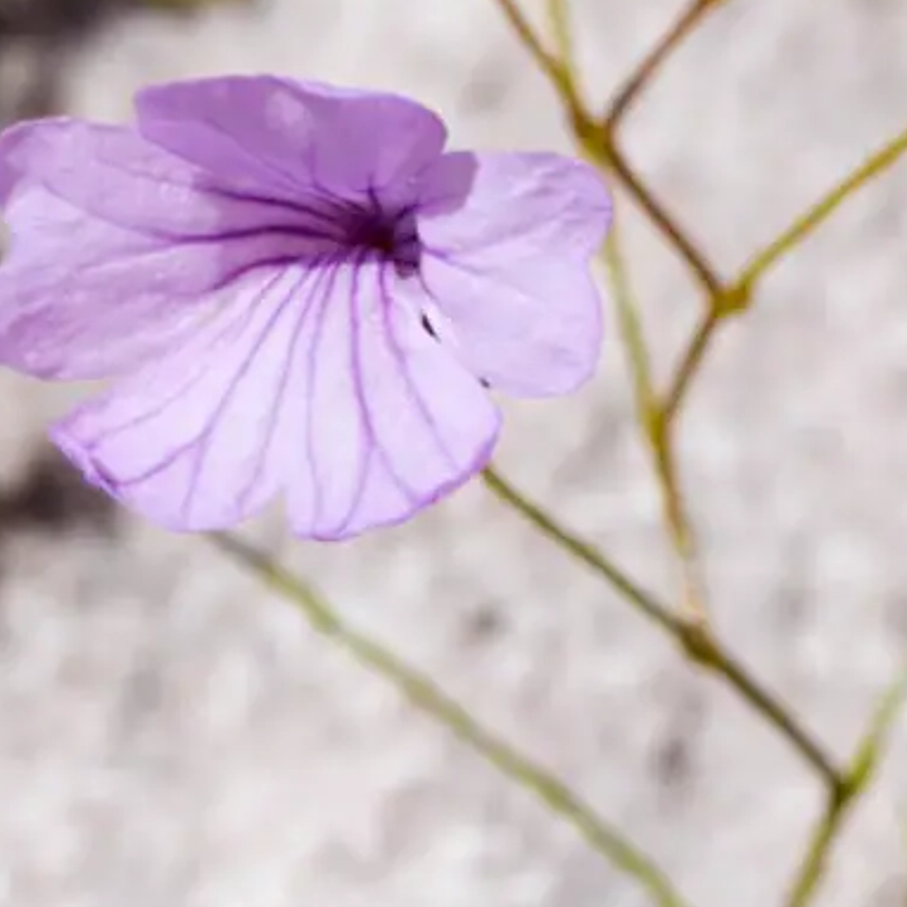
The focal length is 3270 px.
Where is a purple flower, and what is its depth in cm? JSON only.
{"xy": [288, 295], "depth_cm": 14.0}
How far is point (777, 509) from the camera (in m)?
0.209
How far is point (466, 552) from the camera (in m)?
0.209
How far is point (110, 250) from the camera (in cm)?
13.9
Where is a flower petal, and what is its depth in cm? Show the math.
Position in the image: (290, 414)
Edges: (58, 442), (480, 390)
Apparent size = sqrt((480 - 58)**2 + (442 - 390)**2) = 425 px
Physical size ~ 1.8 cm
Depth = focal length * physical size / apparent size = 3270 * 1.8 / 425 = 13.8 cm
